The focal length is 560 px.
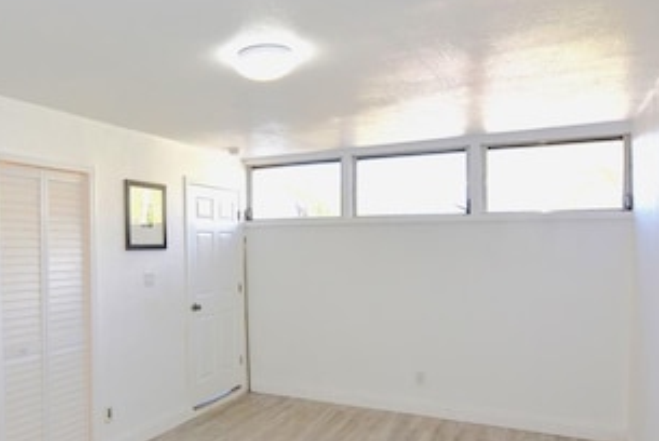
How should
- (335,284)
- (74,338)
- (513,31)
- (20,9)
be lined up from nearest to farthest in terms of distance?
1. (20,9)
2. (513,31)
3. (74,338)
4. (335,284)

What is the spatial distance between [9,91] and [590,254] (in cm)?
407

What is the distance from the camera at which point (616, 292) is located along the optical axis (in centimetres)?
443

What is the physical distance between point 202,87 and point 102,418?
7.47 feet

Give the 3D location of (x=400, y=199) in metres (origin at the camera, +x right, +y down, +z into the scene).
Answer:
(0.56, -0.16, 5.08)

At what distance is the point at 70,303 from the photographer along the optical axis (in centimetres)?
337

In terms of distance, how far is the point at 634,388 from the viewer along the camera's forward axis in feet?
13.5

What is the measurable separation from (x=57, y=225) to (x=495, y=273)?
3331 millimetres

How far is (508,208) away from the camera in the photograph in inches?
188

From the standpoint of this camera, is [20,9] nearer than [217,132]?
Yes

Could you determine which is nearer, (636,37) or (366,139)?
(636,37)

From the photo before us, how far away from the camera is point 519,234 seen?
4.68 meters

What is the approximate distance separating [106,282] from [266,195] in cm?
223

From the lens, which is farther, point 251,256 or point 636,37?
point 251,256

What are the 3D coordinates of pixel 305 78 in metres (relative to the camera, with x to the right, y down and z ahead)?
(-0.15, -0.71, 2.94)

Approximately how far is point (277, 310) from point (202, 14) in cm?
371

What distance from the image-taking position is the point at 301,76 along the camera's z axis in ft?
9.50

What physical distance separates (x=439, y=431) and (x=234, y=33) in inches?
138

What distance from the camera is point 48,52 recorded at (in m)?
2.32

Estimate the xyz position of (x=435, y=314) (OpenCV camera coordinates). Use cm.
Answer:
(83, 80, 487)

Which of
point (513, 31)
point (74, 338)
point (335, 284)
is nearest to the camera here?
point (513, 31)

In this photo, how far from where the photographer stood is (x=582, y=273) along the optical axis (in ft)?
14.8

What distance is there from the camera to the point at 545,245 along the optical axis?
182 inches
